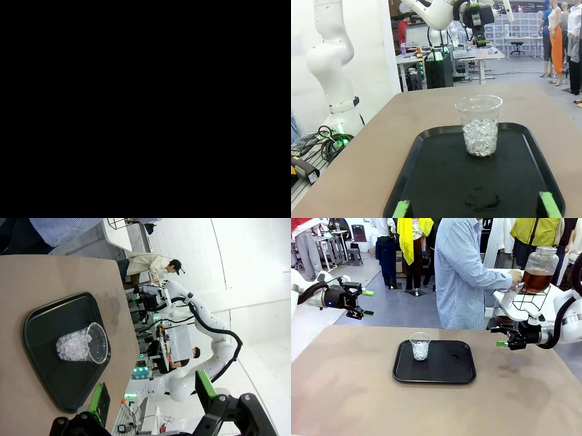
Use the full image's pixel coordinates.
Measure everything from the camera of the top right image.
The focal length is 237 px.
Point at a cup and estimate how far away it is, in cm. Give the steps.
Location: (478, 125)
Opposite edges: (478, 95), (478, 156)
Size in pixels = 156 − 95 = 61 px
True size ≈ 11.5 cm
Depth = focal length × true size / size in pixels = 237 × 11.5 / 61 = 44.7 cm
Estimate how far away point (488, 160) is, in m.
0.433
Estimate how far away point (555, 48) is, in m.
3.479
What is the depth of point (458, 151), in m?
0.474
